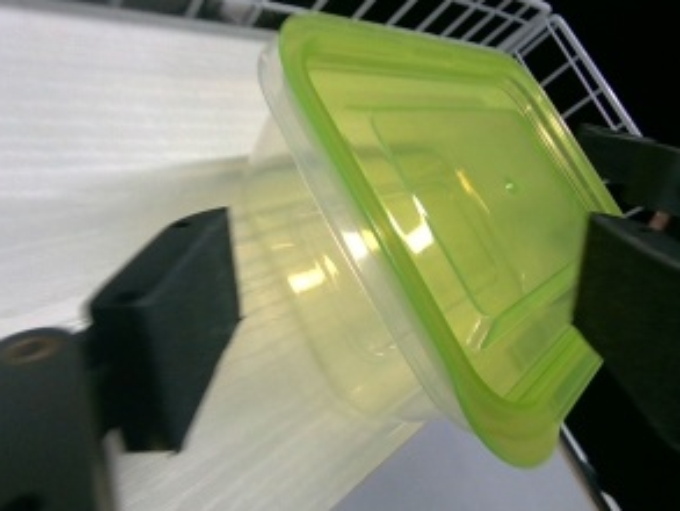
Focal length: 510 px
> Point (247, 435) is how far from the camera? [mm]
327 millimetres.
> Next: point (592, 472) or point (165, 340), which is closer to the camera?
Point (165, 340).
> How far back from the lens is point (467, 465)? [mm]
436 millimetres.
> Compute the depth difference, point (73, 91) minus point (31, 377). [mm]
292 millimetres.
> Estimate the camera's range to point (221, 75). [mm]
455 millimetres.
